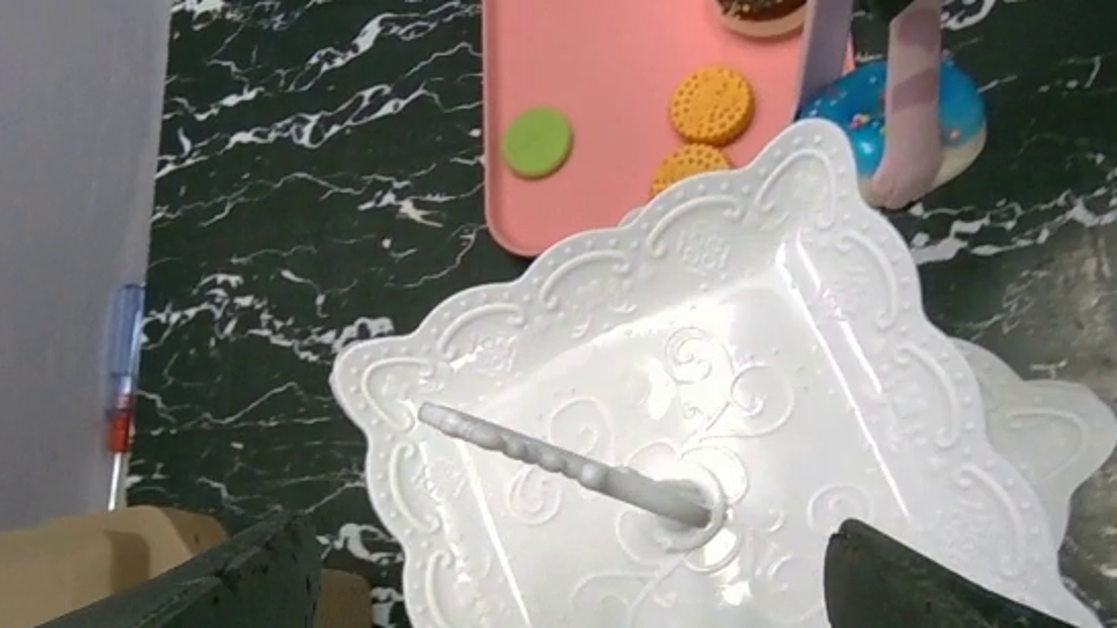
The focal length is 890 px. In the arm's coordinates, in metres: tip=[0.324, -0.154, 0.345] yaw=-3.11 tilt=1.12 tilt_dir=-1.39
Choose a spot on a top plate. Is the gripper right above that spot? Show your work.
Top plate: pixel (710, 346)
Where the gripper would land: (650, 561)
Error right in the image ≈ 0.015 m
Error up in the image ≈ 0.053 m
Image right, in the arm's axes = (cos(yaw), sin(yaw)) = (cos(-3.11), sin(-3.11)) = (-1.000, -0.032)
Image up, in the arm's axes = (-sin(yaw), cos(yaw)) = (0.032, -1.000)
Move = error right · image right + error up · image up = 0.015 · (-1.000, -0.032) + 0.053 · (0.032, -1.000) = (-0.013, -0.053) m
Goal = tip + move = (0.324, -0.154) + (-0.013, -0.053) = (0.311, -0.207) m
Distance to move = √((-0.013)² + (-0.053)²) = 0.055 m
Lined up (within 0.02 m)? 0.055 ≥ 0.02, so no
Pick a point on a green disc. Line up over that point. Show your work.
Green disc: pixel (537, 138)
Where the gripper would land: (650, 561)
Error right in the image ≈ -0.122 m
Error up in the image ≈ 0.276 m
Image right, in the arm's axes = (cos(yaw), sin(yaw)) = (cos(-3.11), sin(-3.11)) = (-1.000, -0.032)
Image up, in the arm's axes = (-sin(yaw), cos(yaw)) = (0.032, -1.000)
Move = error right · image right + error up · image up = -0.122 · (-1.000, -0.032) + 0.276 · (0.032, -1.000) = (0.131, -0.272) m
Goal = tip + move = (0.324, -0.154) + (0.131, -0.272) = (0.455, -0.426) m
Distance to move = √(0.131² + (-0.272)²) = 0.302 m
Lined up to begin with (within 0.02 m)? 0.302 ≥ 0.02, so no
